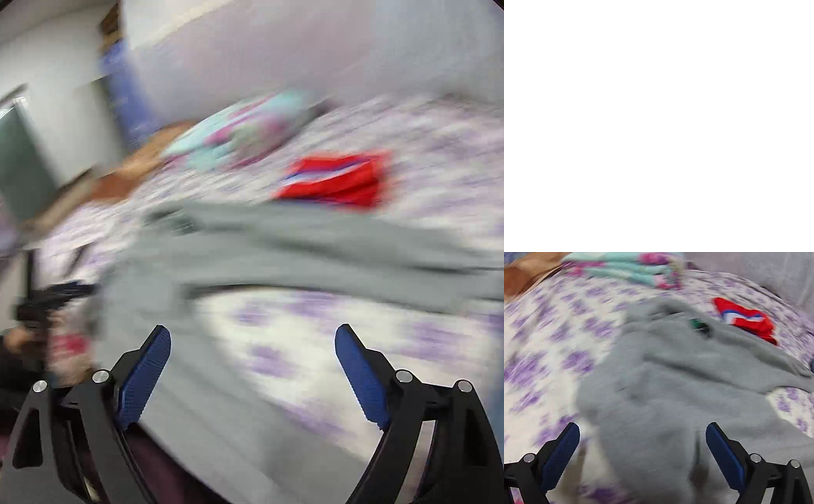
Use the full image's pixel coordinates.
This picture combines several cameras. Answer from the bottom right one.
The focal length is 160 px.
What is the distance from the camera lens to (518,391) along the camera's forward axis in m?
0.139

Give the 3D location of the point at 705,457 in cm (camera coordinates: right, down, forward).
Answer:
(4.6, 7.5, 13.8)

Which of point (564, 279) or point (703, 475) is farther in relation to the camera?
point (564, 279)

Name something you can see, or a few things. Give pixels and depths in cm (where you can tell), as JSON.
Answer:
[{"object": "floral bed", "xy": [526, 345], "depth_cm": 18.4}, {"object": "green tag", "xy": [695, 323]}, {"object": "grey pants", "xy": [682, 392]}]

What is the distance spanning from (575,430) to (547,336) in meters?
0.189

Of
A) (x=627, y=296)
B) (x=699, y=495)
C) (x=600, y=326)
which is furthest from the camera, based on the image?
(x=627, y=296)

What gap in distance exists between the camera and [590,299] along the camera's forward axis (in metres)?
0.309

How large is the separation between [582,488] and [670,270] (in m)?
0.533

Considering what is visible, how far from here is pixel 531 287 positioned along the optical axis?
30.8cm

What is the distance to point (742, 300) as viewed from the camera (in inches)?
24.34

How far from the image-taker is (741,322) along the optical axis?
0.398 metres

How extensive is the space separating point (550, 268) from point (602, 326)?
0.416m

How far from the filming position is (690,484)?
0.402ft

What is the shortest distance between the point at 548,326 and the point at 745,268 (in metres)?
0.906

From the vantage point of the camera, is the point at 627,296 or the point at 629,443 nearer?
the point at 629,443

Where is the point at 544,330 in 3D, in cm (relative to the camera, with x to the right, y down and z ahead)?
(-19.0, -8.2, 21.4)

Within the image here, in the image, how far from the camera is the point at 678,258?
1.494 feet

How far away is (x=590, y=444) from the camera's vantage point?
0.135 m
